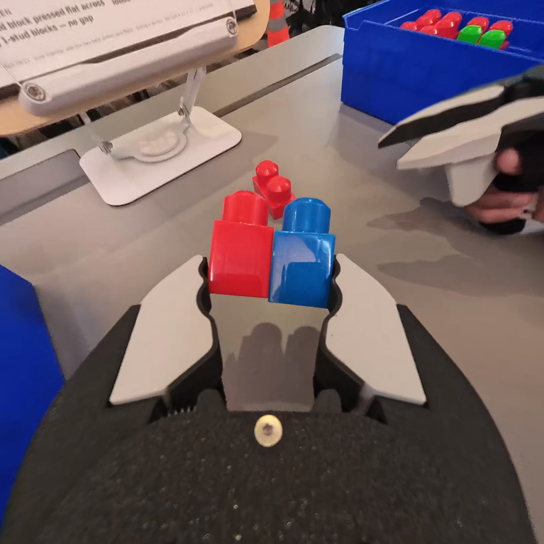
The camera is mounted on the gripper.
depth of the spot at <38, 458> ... 48 millimeters
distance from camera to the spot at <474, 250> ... 231 millimeters
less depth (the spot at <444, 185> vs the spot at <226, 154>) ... The spot at <444, 185>
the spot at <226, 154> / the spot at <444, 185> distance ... 297 millimeters
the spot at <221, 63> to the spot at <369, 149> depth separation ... 1994 millimeters
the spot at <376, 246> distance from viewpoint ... 243 millimeters
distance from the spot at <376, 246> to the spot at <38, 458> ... 260 millimeters
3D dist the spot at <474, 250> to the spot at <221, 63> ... 3043 millimeters
